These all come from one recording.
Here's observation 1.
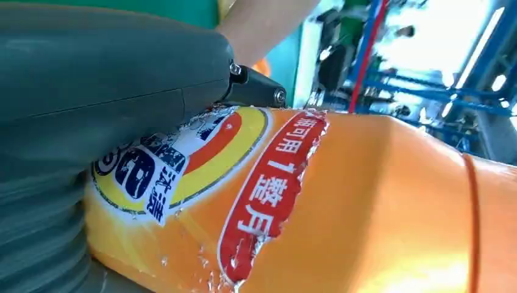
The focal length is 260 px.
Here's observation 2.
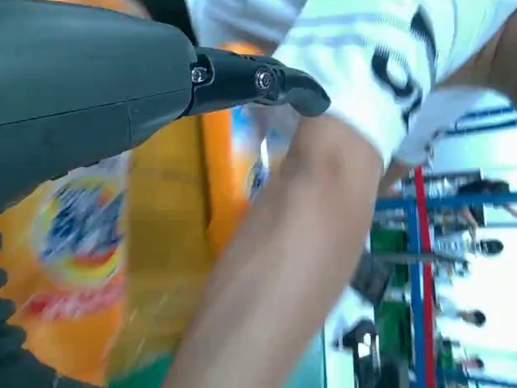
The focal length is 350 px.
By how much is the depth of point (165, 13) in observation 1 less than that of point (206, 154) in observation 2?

6.3 centimetres

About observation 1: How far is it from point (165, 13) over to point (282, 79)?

48.4 centimetres

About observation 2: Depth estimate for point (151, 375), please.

31.9 centimetres

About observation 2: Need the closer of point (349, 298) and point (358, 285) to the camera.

point (358, 285)

